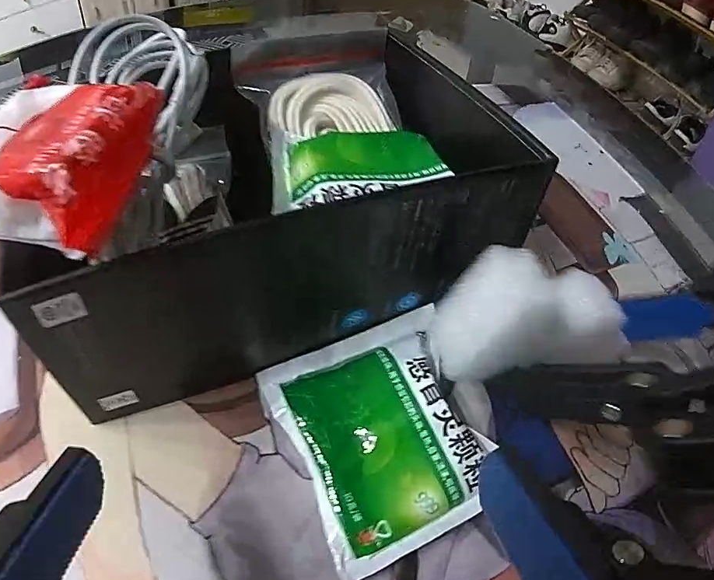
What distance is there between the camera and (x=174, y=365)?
0.140 metres

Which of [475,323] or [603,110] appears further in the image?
[603,110]

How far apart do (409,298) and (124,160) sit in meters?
0.108

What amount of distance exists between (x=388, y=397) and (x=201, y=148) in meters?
0.140

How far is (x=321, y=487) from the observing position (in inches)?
5.58

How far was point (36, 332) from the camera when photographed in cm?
10.3

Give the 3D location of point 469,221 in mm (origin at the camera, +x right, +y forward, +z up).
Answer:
(37, 152, 22)

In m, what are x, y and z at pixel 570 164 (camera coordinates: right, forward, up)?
(0.142, 0.285, 0.083)

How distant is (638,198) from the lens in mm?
275

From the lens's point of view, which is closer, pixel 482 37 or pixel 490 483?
pixel 490 483

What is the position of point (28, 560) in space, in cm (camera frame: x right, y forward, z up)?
(-5.5, 5.8, -4.7)

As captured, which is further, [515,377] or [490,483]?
[515,377]

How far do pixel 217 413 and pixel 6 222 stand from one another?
95mm

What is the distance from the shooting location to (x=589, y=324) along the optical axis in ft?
0.478

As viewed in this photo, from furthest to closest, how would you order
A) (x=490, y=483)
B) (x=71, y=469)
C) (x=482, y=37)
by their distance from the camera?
(x=482, y=37), (x=490, y=483), (x=71, y=469)

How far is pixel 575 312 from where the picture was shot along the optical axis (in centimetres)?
14.5

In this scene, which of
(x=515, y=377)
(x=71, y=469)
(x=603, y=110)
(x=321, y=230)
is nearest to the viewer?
(x=71, y=469)

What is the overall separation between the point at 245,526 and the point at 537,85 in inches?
15.30

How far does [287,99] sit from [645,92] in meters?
1.679

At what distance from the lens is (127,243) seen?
125 millimetres

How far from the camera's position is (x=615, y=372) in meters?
0.122

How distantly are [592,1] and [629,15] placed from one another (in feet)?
0.572

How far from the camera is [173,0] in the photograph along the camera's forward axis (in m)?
1.288
